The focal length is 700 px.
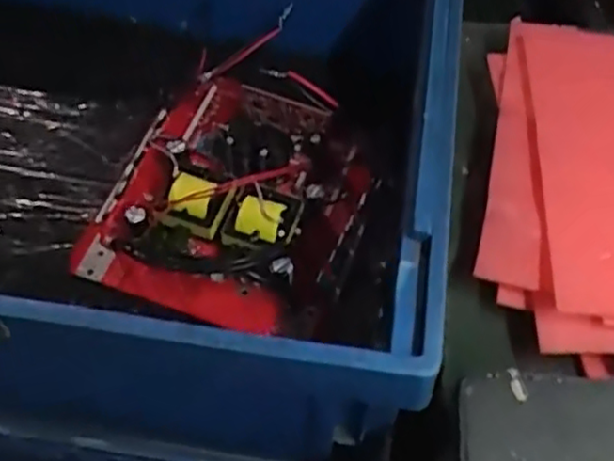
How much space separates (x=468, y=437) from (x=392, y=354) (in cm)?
5.7

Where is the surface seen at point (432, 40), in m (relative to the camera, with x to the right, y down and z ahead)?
(0.073, -0.109, 0.402)

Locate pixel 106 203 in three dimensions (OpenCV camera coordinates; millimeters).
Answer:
(-138, -19, 491)

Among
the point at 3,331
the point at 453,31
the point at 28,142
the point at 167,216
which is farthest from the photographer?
the point at 28,142

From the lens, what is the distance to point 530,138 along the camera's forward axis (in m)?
0.505

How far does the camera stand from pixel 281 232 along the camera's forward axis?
18.36 inches

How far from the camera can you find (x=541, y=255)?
17.99 inches

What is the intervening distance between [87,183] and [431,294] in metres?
0.288

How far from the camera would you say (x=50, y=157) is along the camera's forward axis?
52.3 centimetres

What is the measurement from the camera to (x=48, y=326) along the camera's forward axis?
32.1cm

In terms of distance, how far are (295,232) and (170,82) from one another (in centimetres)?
16.5

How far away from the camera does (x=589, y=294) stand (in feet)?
1.438

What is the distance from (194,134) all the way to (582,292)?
294 mm

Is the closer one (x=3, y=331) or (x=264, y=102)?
(x=3, y=331)

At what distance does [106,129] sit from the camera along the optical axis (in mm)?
520

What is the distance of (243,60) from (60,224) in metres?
0.179

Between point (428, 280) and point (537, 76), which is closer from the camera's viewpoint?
point (428, 280)

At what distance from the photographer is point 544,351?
0.444 m

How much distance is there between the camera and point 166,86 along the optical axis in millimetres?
541

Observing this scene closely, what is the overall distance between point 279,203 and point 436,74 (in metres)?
0.144

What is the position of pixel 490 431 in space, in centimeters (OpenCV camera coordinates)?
(8.5, 9.4, 32.7)

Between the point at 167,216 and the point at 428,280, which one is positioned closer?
the point at 428,280

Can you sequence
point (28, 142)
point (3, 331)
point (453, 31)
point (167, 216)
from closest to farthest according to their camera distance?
point (3, 331), point (453, 31), point (167, 216), point (28, 142)
